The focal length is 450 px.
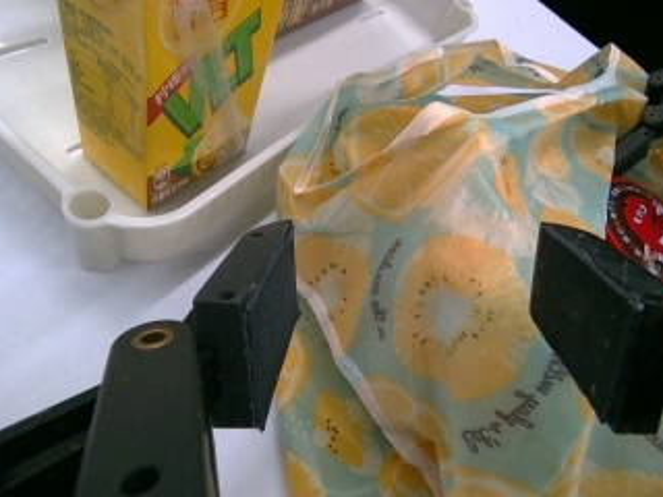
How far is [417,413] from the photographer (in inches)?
5.45

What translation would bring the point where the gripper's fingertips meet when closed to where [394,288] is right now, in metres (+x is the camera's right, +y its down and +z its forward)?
(0.000, 0.010, 0.027)

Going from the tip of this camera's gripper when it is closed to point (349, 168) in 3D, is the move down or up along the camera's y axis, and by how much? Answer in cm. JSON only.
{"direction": "up", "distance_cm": 3.3}

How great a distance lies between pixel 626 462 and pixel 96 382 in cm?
18.0

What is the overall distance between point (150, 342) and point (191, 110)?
131 mm

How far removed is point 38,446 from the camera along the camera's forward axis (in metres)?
0.07

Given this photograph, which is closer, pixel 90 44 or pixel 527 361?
pixel 527 361

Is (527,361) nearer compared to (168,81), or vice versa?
(527,361)

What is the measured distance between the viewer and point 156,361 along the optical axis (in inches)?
2.62

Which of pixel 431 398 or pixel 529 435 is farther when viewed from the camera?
pixel 431 398

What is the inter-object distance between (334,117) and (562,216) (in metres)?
0.11

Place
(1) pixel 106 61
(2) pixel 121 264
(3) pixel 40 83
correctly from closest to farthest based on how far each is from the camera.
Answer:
(1) pixel 106 61, (2) pixel 121 264, (3) pixel 40 83

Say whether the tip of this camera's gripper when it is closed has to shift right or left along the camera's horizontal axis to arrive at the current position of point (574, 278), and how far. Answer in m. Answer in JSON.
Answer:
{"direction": "right", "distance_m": 0.025}

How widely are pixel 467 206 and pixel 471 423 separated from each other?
0.06 meters

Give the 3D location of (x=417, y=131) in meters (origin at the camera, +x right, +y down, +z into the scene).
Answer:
(0.027, -0.036, 0.138)

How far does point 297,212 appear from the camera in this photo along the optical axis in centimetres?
18.5

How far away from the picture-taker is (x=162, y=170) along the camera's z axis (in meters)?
0.20

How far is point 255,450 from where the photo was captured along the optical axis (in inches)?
6.89

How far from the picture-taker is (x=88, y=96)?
17.9 cm

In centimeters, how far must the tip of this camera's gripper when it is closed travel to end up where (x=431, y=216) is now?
2.4

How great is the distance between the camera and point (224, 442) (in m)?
0.17

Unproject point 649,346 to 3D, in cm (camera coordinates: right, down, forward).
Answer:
(4.9, 1.5, 6.4)

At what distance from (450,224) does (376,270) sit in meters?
0.03

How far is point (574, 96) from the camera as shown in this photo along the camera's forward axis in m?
0.17

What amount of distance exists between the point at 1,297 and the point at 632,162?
299 mm

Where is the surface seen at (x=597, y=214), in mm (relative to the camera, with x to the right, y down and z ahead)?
(103, -13, 165)

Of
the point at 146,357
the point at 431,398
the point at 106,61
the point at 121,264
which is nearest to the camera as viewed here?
the point at 146,357
